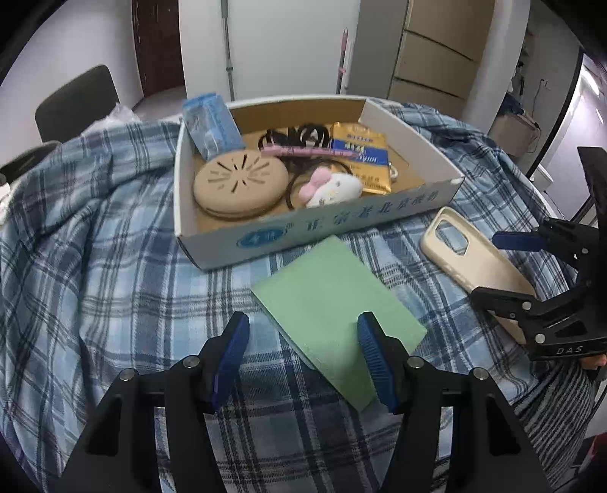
Work out how far the gold packet seen at 364,151 is from the camera's viewpoint. Answer in centimeters.
Estimated at 19.1 cm.
Estimate the distance from the camera to the blue tissue pack seen at 211,125. Answer in centimeters.
Close to 18.3 cm.
Does the pink bow seen at 320,175 lie beyond 29 cm of the camera? True or false?
false
